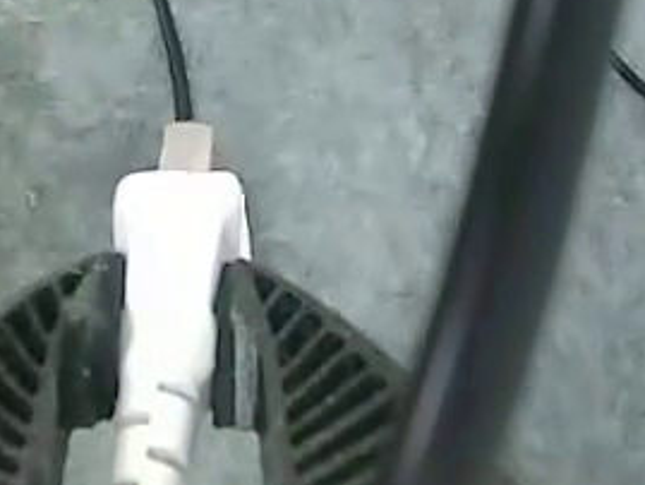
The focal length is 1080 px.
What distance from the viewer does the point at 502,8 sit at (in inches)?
13.70

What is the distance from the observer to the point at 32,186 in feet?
0.98

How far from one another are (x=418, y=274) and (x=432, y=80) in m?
0.06

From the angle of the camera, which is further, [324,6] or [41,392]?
[324,6]

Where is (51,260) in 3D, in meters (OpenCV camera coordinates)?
(-0.075, 0.005, 0.299)

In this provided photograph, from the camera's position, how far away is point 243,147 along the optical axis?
0.32 m

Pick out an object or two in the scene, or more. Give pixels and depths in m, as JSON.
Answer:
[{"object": "white plug", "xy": [171, 226], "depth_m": 0.143}]

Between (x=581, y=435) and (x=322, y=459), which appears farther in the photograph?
(x=581, y=435)

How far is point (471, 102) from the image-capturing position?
1.124 ft

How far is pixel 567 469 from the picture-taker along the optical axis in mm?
345

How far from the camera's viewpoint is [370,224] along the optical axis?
330 mm

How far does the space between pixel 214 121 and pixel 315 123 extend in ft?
0.10

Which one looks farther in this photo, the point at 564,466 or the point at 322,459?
the point at 564,466

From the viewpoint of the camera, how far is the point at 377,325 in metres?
0.33

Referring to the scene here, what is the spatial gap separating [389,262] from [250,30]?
82 millimetres

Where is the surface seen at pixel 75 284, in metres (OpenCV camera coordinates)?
(-0.030, 0.005, 0.131)

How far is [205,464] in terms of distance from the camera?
31.0 cm

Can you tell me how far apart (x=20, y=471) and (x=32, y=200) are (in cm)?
21.1
